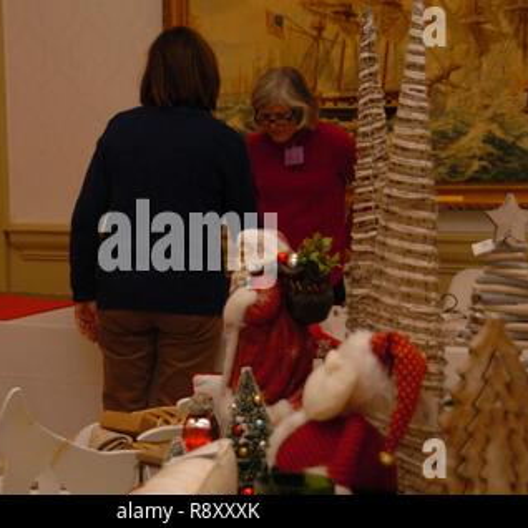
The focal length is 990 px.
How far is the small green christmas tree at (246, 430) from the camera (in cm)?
140.4
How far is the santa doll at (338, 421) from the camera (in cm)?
127.0
